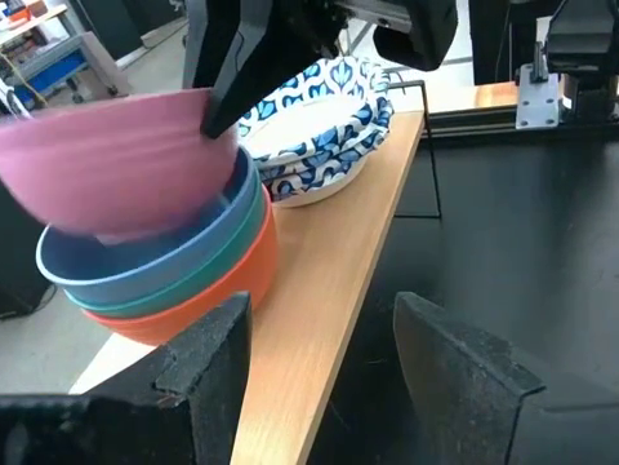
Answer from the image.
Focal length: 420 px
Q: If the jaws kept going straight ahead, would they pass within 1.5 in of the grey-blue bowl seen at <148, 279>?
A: No
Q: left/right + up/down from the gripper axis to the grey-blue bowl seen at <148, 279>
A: The gripper should go 8.1 cm to the left and 3.9 cm down.
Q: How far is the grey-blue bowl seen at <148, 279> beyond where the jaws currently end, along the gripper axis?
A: About 9.7 cm, forward only.
